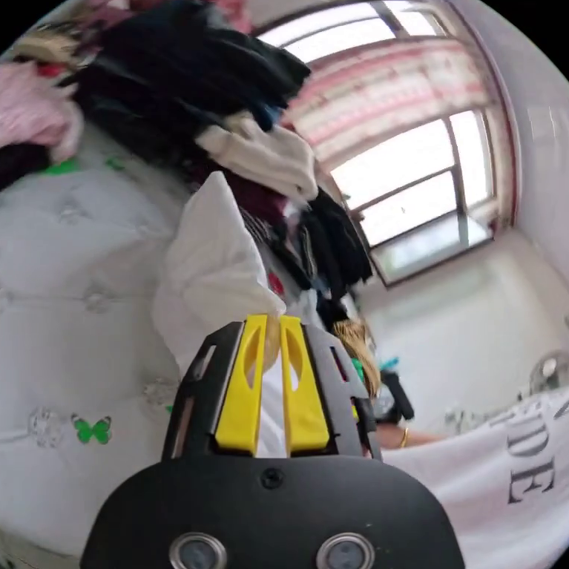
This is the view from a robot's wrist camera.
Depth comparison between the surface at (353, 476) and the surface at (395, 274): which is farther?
The surface at (395, 274)
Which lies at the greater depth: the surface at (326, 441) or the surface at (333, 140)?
The surface at (333, 140)
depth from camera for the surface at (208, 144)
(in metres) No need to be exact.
About 0.36 m
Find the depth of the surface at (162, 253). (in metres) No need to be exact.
About 0.30 m
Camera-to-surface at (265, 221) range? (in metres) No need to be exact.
About 0.56 m
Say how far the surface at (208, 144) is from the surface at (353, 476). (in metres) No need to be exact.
About 0.50 m
